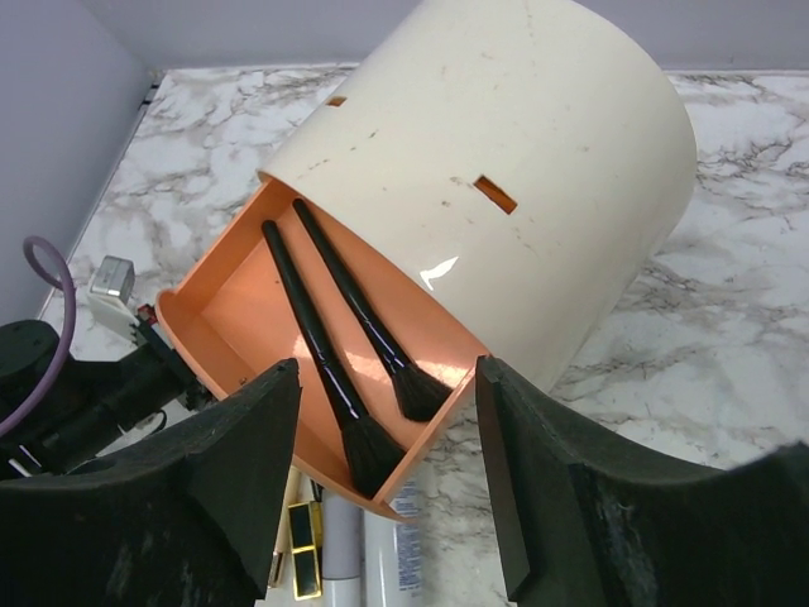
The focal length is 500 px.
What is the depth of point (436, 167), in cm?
23.3
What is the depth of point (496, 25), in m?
0.251
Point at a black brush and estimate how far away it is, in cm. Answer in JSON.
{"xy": [374, 454], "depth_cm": 25.4}
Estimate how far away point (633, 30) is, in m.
0.482
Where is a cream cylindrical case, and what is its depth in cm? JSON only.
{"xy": [507, 148], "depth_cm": 23.2}
